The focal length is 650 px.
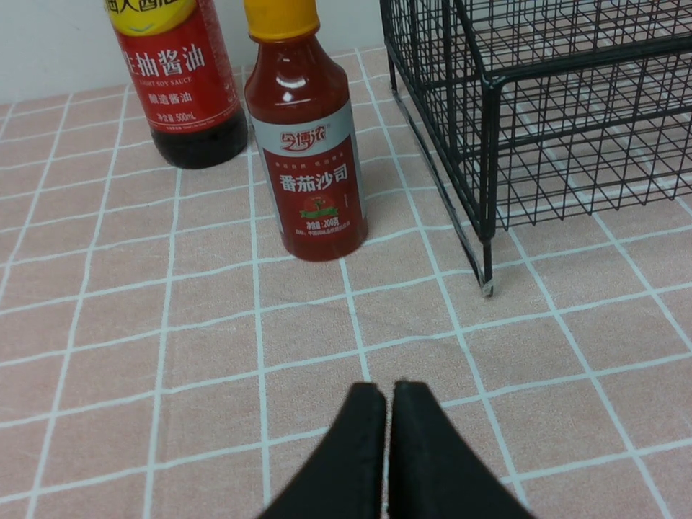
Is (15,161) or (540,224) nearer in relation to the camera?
(540,224)

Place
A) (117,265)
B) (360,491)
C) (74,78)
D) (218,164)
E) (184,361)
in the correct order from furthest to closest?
(74,78) → (218,164) → (117,265) → (184,361) → (360,491)

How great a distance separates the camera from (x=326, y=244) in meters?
0.359

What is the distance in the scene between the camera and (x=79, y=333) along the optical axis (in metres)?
0.345

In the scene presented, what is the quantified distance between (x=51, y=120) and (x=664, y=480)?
0.499 meters

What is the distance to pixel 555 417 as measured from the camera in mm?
272

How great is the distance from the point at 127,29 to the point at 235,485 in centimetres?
26.9

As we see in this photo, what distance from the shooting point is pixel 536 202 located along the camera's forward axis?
14.78 inches

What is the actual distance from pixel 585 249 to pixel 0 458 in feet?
0.985

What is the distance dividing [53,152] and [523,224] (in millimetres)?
346

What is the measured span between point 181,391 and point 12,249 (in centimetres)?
17.4

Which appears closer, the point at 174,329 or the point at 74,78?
the point at 174,329

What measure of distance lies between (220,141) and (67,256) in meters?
0.122

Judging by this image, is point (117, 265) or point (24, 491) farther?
point (117, 265)

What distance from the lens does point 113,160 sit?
1.562 ft

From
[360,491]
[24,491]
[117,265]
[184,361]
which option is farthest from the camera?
[117,265]

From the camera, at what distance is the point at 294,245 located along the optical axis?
0.365m

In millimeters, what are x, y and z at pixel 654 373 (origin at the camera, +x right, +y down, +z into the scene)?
(136, 50, 282)

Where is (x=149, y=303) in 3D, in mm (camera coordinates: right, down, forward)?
(-106, 24, 356)

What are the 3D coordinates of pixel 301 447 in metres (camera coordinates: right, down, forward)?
(-0.019, 0.080, 0.275)

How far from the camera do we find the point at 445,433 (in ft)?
0.306

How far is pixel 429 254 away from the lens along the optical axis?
361mm

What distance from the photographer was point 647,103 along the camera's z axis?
0.449 m
